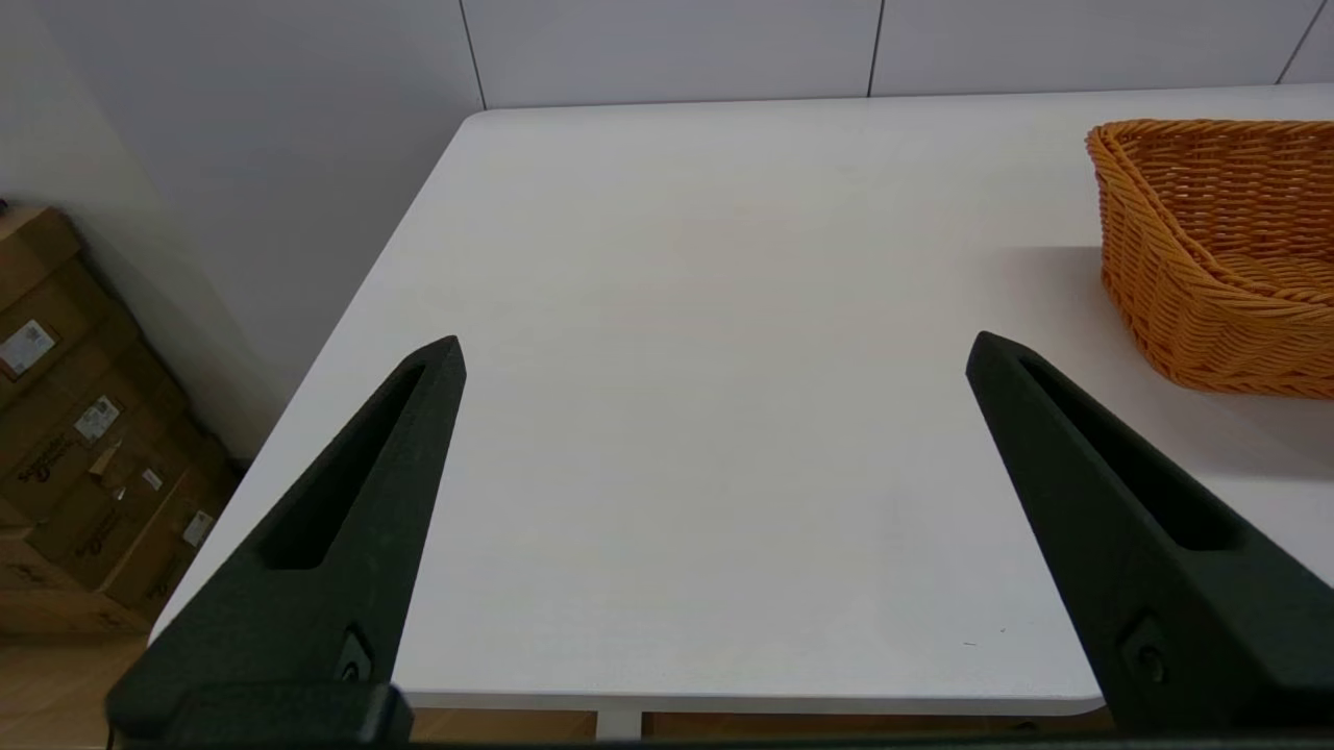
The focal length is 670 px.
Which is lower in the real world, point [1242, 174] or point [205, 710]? Point [1242, 174].
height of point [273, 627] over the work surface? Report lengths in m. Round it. ~0.21 metres.
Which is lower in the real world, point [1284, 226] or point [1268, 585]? Point [1284, 226].
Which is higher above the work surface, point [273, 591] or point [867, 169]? Point [273, 591].
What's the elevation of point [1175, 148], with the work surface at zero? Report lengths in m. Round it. ~0.08 metres.
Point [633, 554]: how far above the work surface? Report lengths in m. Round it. ~0.00 metres.
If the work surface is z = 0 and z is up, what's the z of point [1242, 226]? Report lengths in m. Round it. ~0.03 metres.
